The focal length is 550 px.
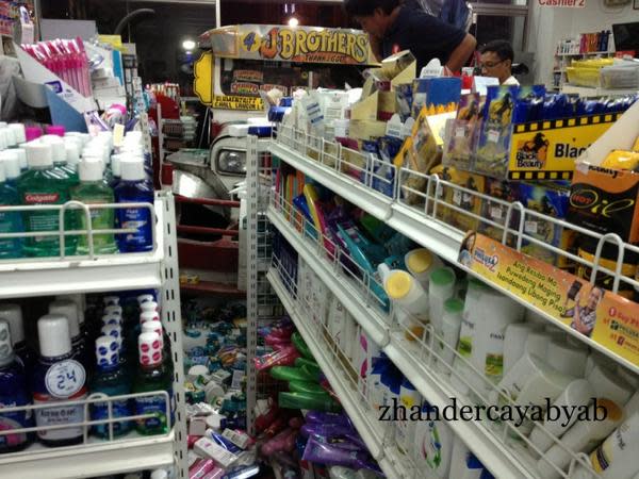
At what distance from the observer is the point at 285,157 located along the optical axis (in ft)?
7.15

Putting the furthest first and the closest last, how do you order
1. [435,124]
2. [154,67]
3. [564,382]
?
[154,67] > [435,124] > [564,382]

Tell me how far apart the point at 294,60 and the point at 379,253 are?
4.00 m

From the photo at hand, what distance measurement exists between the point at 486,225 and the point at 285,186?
1498mm

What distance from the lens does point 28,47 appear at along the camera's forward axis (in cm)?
198

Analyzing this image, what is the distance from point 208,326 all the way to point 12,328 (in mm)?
2488

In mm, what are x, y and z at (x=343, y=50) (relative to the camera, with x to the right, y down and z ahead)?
(227, -1793, 5172)

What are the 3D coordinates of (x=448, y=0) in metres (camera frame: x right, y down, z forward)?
(0.71, -1.31, 2.99)

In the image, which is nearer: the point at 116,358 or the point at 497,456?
the point at 497,456

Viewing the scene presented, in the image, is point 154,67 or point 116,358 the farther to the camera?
point 154,67

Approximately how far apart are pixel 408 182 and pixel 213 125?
418 cm

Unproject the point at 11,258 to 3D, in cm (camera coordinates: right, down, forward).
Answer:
(-53, 3, 94)

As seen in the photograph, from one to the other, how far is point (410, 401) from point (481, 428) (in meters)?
0.35

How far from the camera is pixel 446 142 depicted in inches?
43.5

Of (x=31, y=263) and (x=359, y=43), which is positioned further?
(x=359, y=43)

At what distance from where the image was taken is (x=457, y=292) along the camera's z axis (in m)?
1.16

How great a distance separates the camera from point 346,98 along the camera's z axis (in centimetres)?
196

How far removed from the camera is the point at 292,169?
2410 mm

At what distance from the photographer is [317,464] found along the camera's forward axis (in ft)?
6.70

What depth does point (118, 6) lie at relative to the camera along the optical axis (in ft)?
24.1

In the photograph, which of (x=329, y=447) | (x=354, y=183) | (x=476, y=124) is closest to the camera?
(x=476, y=124)

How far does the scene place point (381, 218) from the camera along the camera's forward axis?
4.24ft

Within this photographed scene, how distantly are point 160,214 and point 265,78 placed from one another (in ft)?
13.1
